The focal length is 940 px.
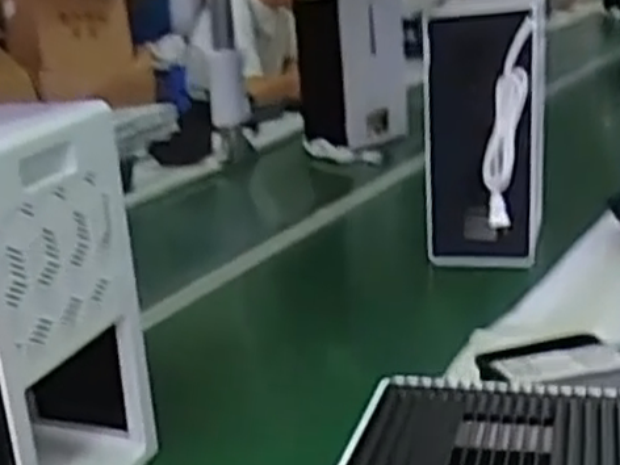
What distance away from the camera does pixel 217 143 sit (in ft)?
7.568

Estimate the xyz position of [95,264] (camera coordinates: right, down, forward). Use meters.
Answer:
(-0.182, 0.027, 0.785)

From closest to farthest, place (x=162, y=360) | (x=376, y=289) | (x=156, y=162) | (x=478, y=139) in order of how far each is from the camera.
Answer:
(x=478, y=139) < (x=162, y=360) < (x=376, y=289) < (x=156, y=162)

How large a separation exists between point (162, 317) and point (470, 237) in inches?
18.35

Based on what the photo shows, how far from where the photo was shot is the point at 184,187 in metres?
2.020

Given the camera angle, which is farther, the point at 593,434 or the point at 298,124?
the point at 298,124

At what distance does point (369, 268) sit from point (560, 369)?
1.035m

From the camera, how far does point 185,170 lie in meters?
2.141

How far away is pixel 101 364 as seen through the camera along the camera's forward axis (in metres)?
0.854

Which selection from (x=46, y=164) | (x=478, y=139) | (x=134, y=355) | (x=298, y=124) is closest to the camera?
(x=46, y=164)

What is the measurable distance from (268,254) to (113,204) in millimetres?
705

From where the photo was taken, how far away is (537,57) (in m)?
1.264

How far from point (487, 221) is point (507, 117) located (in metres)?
0.165

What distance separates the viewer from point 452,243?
1.394 m

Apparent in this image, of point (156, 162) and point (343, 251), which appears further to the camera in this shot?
point (156, 162)

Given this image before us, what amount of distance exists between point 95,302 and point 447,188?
683mm

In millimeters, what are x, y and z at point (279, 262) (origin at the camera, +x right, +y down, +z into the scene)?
(-51, 48, 1517)

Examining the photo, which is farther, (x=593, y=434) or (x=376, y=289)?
(x=376, y=289)

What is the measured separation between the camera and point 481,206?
1372 mm

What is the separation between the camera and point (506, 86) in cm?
125.1

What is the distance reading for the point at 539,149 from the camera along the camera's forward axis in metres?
1.326

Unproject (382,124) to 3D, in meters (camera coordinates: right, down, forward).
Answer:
(0.164, -0.251, 2.279)

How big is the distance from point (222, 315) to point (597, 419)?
110.2 cm
